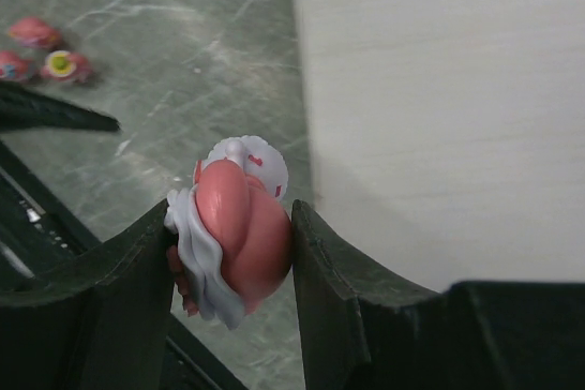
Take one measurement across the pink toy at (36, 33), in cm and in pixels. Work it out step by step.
Actual size: about 3.7 cm
Edge pixels: (28, 46), (44, 22)
Size in pixels = sqrt((44 - 28)^2 + (46 - 22)^2) = 29 px
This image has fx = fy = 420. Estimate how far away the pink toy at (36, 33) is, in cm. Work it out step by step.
Distance from the camera = focal length * actual size / size in pixels = 420 * 3.7 / 29 = 53.6 cm
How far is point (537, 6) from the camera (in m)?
0.169
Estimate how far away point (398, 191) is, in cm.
17.5
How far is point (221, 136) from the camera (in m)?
0.542
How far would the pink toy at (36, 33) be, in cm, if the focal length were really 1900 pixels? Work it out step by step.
Distance from the camera = focal length * actual size / size in pixels = 1900 * 3.7 / 29 = 242.4 cm
